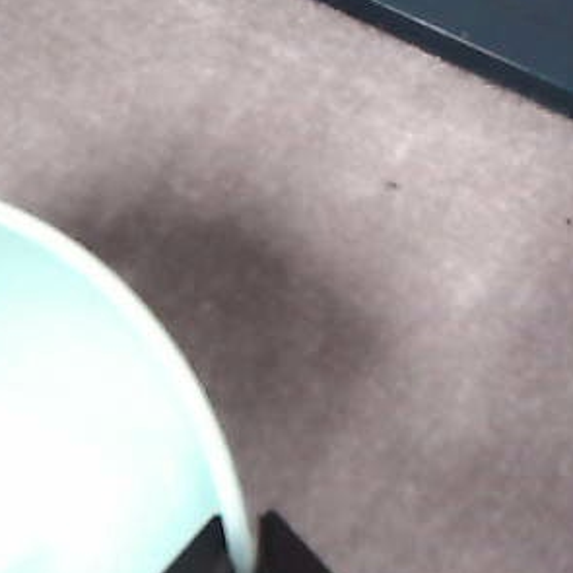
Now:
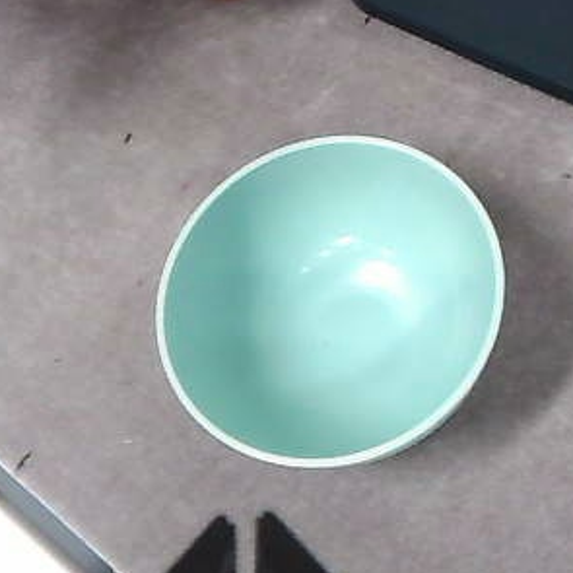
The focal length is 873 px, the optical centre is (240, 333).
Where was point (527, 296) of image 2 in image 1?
[333, 430]
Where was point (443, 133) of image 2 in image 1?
[161, 98]
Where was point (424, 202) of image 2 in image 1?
[101, 319]
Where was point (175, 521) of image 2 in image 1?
out of view
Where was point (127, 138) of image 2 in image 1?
out of view
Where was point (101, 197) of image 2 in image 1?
out of view
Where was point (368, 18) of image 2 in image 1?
out of view
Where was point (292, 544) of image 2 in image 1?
on the gripper
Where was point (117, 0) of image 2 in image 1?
out of view
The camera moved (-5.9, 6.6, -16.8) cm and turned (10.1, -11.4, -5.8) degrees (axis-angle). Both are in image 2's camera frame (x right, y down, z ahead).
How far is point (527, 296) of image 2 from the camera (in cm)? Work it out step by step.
Match in image 1: (333, 430)
Lens distortion: small
Corrected for the turn = (333, 430) rotated by (-10.1, 11.4, 5.8) degrees = (503, 618)
Parallax in y = 618 - 296 = 322 px
Pixels from centre = 618 - 333 = 285 px
Depth = (focal length * move down - pixels from centre * move ahead) / parallax = (873 * 6.6 - 285 * (-16.8)) / 322 = (5761.8 - (-4788)) / 322 = 10549.8 / 322 = 32.8 cm
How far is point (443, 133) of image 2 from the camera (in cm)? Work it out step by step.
Match in image 1: (161, 98)
Lens distortion: small
Corrected for the turn = (161, 98) rotated by (-10.1, 11.4, 5.8) degrees = (351, 259)
Parallax in y = 259 - 133 = 126 px
Pixels from centre = 259 - 333 = -74 px
Depth = (focal length * move down - pixels from centre * move ahead) / parallax = (873 * 6.6 - (-74) * (-16.8)) / 126 = (5761.8 - 1243.2) / 126 = 4518.6 / 126 = 35.9 cm
